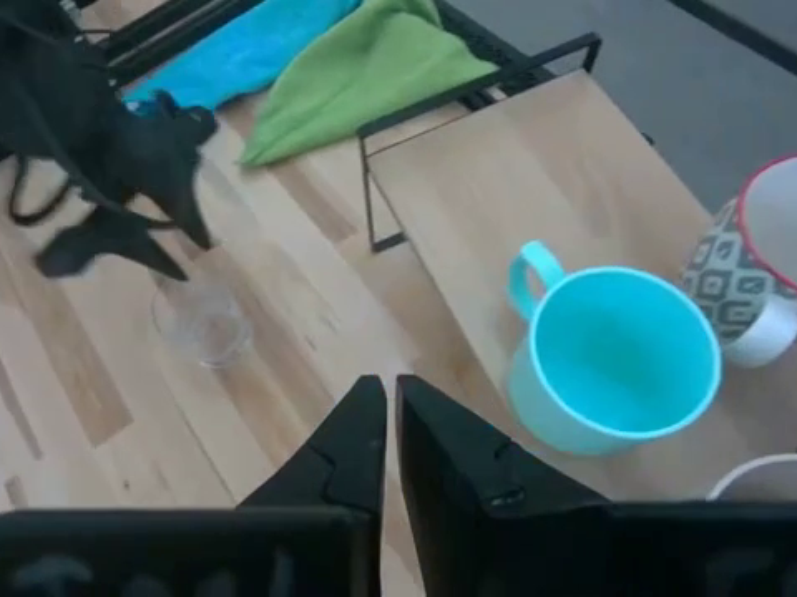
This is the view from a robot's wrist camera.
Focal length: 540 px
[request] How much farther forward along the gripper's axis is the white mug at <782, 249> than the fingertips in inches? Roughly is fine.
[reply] 6
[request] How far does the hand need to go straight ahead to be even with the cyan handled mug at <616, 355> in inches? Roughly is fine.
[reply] 7
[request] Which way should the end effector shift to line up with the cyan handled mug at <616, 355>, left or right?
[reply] right
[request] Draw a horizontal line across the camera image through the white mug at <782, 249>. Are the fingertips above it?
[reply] no
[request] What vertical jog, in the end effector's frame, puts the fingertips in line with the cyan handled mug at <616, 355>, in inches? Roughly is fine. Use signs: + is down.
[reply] 3
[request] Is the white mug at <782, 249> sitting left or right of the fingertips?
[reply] right
